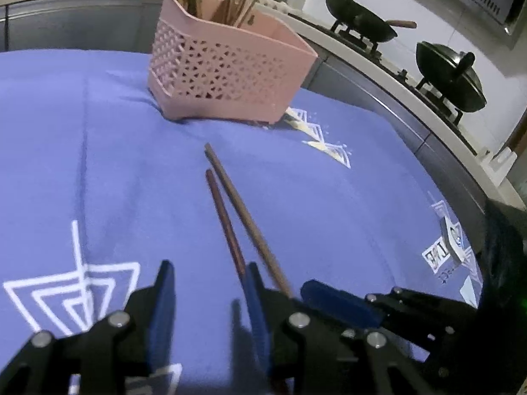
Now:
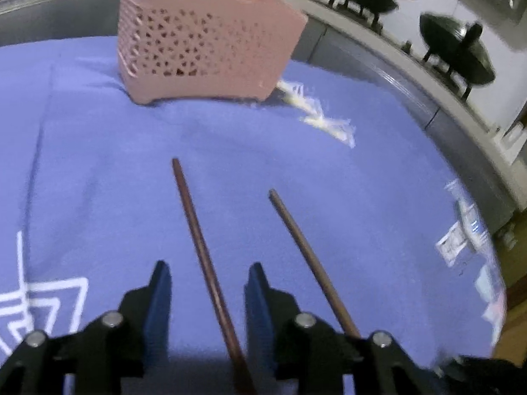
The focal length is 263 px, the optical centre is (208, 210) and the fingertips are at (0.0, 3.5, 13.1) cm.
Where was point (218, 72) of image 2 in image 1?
[239, 98]
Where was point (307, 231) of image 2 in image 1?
[315, 236]
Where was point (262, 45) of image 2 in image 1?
[278, 76]
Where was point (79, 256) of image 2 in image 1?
[128, 246]
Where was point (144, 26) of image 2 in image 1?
[185, 54]
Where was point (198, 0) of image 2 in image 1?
[230, 35]
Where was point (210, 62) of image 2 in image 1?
[234, 89]
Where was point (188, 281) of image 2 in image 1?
[221, 276]
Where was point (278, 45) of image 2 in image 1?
[291, 76]
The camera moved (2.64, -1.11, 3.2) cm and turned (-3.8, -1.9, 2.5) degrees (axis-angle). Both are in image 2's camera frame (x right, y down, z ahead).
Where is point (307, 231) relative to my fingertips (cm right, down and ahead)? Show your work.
Match in image 1: (315, 236)
Lens distortion: small
Without the rotation = (315, 236) rotated by (3.8, 1.9, -2.5) degrees = (326, 214)
Shift in x = 326 - 307 = 19 px
Pixels from centre = 326 - 208 = 118 px
Depth = (focal length · move right - pixels from centre · move ahead) / shift = (263 · 2.64 - 118 · 3.2) / 19 = (694.32 - 377.6) / 19 = 316.72 / 19 = 16.7 cm
Right of the camera ≈ 6.6 cm
Down from the camera ≈ 1.4 cm
From the fingertips = (right, down, depth) - fingertips = (6.6, 1.4, 16.7) - (0.0, 3.5, 13.1) = (6.6, -2.1, 3.6) cm
Between the fingers? no
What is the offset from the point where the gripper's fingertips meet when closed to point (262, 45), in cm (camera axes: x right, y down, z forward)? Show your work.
Match in image 1: (278, 76)
Lens distortion: significant, but it mostly cancels in the depth
Without the rotation = (278, 76) rotated by (3.8, 1.9, -2.5) degrees = (284, 49)
Shift in x = 284 - 262 = 22 px
Pixels from centre = 284 - 208 = 76 px
Depth = (focal length · move right - pixels from centre · move ahead) / shift = (263 · 2.64 - 76 · 3.2) / 22 = (694.32 - 243.2) / 22 = 451.12 / 22 = 20.5 cm
Right of the camera ≈ 5.0 cm
Down from the camera ≈ -15.3 cm
From the fingertips = (right, down, depth) - fingertips = (5.0, -15.3, 20.5) - (0.0, 3.5, 13.1) = (5.0, -18.8, 7.4) cm
Between the fingers? no
